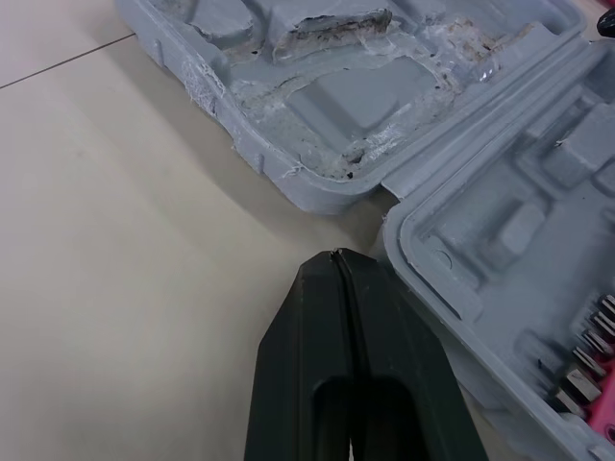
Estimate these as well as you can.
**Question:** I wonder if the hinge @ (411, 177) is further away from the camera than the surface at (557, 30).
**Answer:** No.

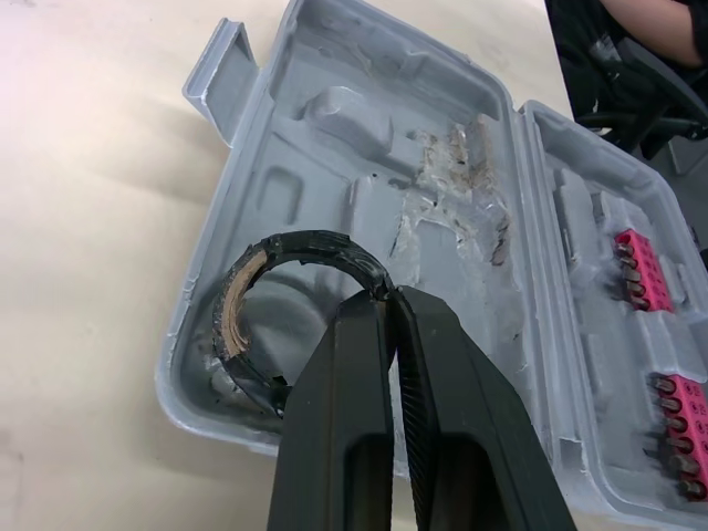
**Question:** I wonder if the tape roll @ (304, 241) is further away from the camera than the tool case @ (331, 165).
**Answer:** No.

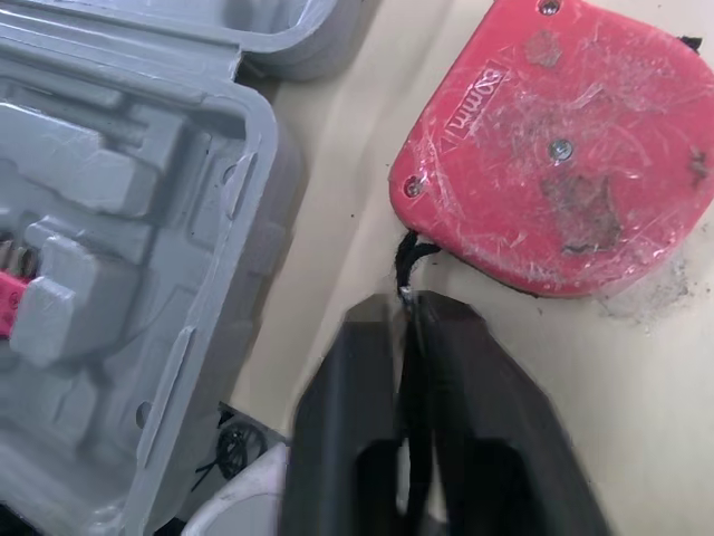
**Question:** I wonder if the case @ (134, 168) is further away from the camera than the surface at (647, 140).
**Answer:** Yes.

